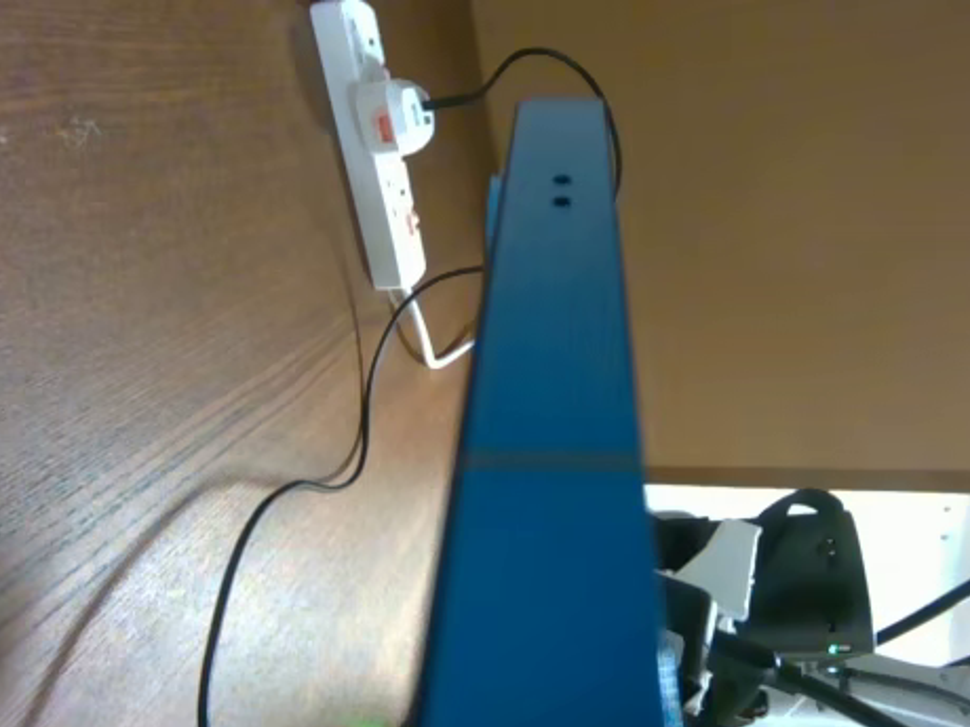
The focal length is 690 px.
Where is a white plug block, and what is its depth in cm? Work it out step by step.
Location: (376, 169)
Endpoints: (342, 149), (431, 130)
Span in the image = √((431 − 342)² + (149 − 130)²) = 91 px
True span ≈ 6.5 cm
Distance from the camera = focal length × true span / span in the image = 690 × 6.5 / 91 = 49.3 cm
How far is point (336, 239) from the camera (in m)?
0.486
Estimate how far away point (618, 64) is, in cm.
80.6
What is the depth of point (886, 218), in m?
0.811
